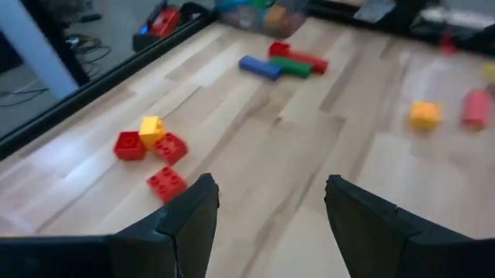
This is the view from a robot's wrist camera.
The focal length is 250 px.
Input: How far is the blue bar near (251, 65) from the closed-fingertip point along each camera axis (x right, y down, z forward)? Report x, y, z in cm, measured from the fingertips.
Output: (-0.7, -15.0, 32.0)
